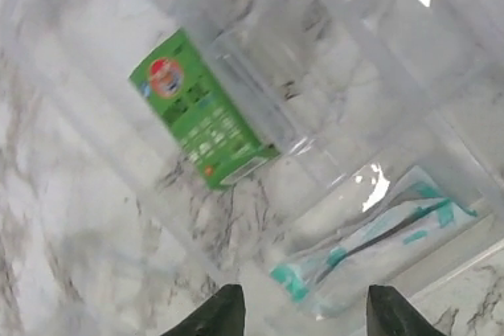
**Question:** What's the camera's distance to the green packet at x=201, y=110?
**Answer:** 207 mm

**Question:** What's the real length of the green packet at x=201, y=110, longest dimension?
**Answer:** 61 mm

